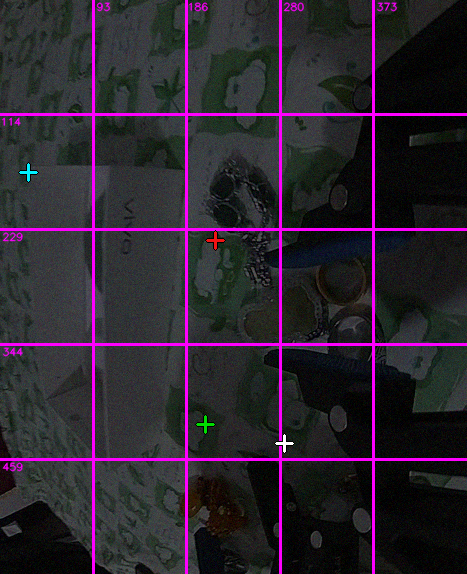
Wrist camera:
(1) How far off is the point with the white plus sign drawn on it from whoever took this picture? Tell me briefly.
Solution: That's 157 millimetres.
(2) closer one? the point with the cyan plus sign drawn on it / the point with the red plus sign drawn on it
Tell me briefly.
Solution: The point with the red plus sign drawn on it.
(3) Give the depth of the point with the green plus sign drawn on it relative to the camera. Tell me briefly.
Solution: Roughly 187 millimetres from the viewpoint.
